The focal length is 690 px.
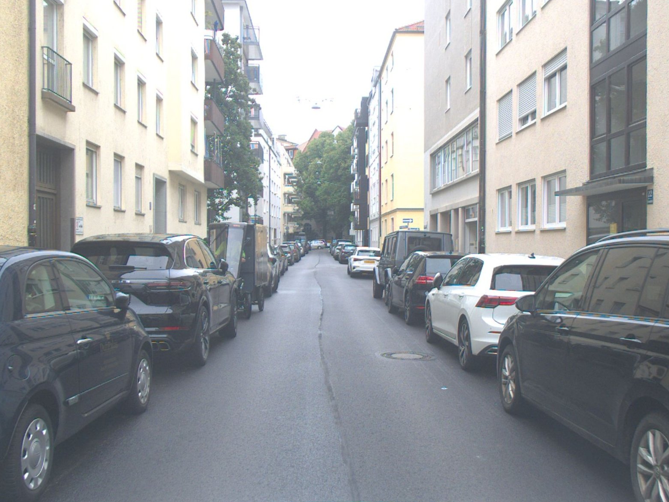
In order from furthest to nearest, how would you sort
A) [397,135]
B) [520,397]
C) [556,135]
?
[397,135] → [556,135] → [520,397]

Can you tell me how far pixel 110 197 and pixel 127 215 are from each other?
1.99 m

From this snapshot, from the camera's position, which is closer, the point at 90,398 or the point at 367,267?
the point at 90,398

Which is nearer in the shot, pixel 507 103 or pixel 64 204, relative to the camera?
pixel 64 204

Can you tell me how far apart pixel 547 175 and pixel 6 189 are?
1281cm

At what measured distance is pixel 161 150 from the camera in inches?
1005

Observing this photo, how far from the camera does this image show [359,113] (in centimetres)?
7844

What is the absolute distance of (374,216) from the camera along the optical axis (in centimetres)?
7280

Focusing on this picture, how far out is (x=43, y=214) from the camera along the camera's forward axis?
50.3 ft

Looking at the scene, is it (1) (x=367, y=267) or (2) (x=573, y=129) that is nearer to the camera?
(2) (x=573, y=129)

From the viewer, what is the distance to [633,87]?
15.1m

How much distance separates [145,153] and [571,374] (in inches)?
785

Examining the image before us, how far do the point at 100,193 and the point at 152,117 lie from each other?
6.41 meters

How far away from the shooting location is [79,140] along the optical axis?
16.5m

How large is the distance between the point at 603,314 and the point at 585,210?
11.3m

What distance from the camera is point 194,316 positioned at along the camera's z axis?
836cm

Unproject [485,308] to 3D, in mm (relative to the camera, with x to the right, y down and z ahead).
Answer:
(1849, 666, 8538)

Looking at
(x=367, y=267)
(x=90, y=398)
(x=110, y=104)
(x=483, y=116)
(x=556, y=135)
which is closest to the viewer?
(x=90, y=398)

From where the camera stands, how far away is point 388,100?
5966cm

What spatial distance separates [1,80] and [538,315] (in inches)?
416

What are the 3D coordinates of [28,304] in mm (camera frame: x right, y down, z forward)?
(-1930, 321, 4370)

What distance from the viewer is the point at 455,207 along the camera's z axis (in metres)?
29.2

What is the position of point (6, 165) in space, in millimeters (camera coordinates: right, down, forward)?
(-5967, -1477, 12572)
